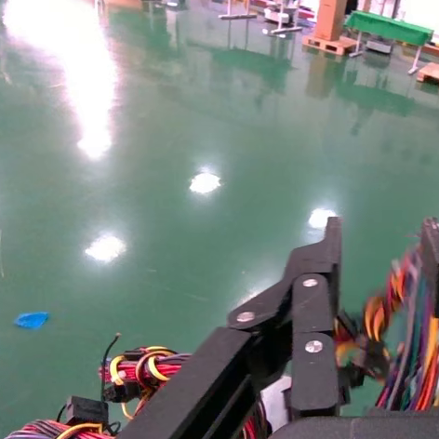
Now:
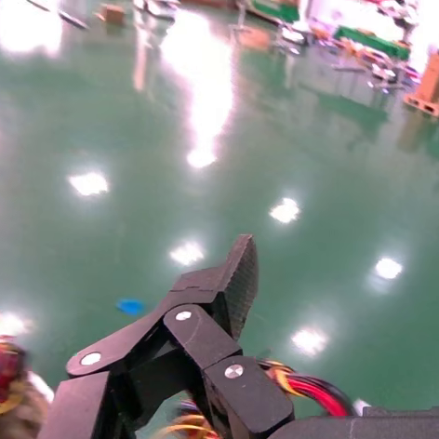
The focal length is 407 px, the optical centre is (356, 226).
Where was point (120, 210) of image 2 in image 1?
[1, 217]
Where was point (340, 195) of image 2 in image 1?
[256, 154]
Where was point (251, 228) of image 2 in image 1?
[168, 205]
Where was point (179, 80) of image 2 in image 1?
[38, 54]
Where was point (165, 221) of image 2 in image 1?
[61, 218]
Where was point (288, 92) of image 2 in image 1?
[177, 52]
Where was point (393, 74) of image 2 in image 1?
[287, 16]
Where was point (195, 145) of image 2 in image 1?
[79, 127]
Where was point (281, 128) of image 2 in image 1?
[176, 93]
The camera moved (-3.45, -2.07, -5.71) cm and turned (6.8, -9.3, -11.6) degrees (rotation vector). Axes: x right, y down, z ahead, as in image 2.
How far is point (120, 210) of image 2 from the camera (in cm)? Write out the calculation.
In image 1: (1, 217)
Lens distortion: too large to triangulate
Estimated depth ≈ 208.7 cm
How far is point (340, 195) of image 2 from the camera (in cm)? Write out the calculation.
In image 1: (256, 154)
Lens distortion: small
Corrected for the turn = (256, 154) rotated by (-6.8, 9.3, 11.6) degrees = (336, 193)
Parallax in x = 336 − 340 = -4 px, too small to triangulate
Estimated depth ≈ 309.1 cm
